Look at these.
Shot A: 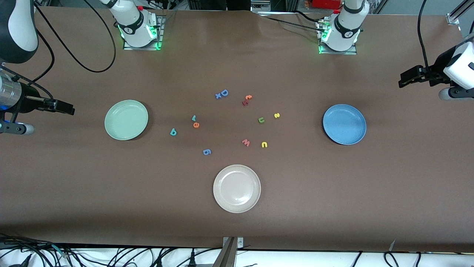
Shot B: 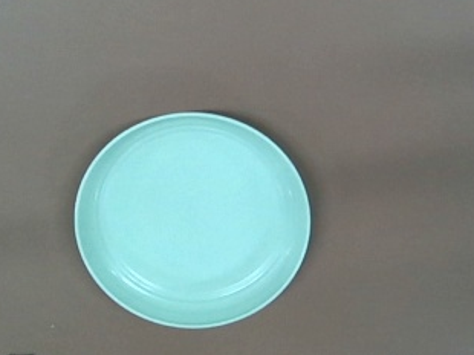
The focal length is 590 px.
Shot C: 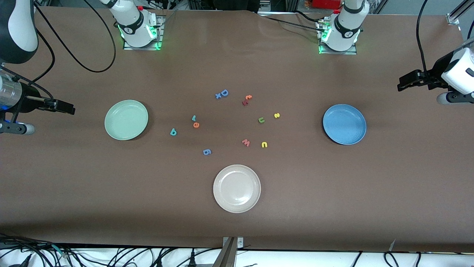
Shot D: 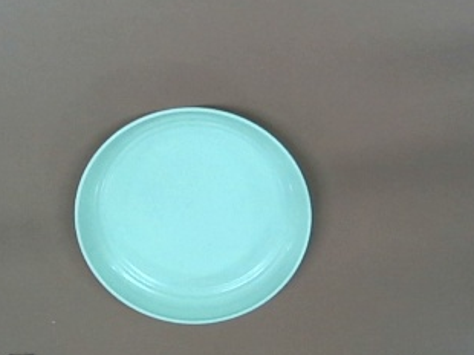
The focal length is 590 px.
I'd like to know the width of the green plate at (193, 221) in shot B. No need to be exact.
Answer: Somewhere near 199mm.
